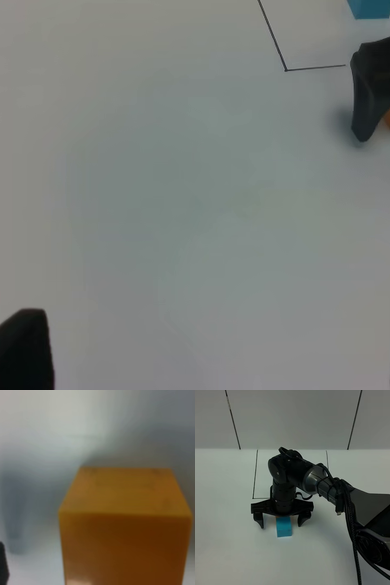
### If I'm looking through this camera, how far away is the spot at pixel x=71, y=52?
47.9 cm

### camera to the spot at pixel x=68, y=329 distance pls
30.8 cm

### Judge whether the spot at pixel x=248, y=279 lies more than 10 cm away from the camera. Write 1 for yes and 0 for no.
1

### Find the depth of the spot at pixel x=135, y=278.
33.0 cm

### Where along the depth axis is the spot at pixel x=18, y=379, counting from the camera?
8.8 cm

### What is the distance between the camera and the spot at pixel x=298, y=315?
31.3 cm

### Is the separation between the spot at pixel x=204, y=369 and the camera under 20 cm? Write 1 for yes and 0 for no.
0

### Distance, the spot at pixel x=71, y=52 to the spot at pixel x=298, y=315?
36.6 cm

